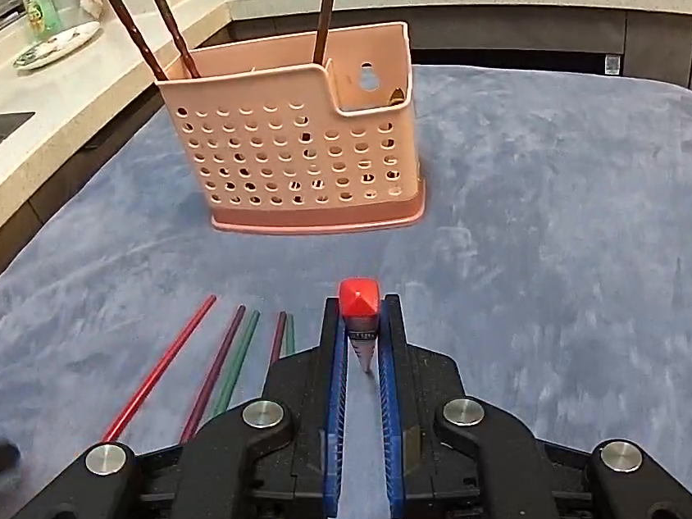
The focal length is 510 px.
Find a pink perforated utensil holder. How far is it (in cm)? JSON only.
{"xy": [290, 143], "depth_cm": 36.1}
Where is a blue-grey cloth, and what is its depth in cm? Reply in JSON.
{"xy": [591, 258], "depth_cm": 34.0}
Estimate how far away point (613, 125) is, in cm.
46.0
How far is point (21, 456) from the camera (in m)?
0.266
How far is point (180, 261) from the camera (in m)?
0.406
